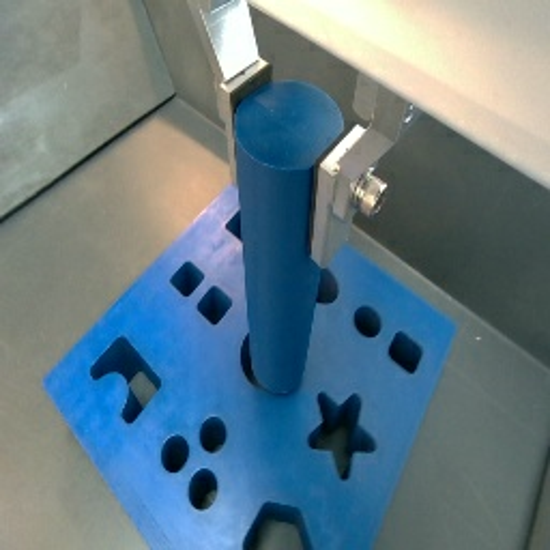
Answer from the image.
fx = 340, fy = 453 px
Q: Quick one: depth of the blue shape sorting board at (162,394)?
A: About 9.5 in
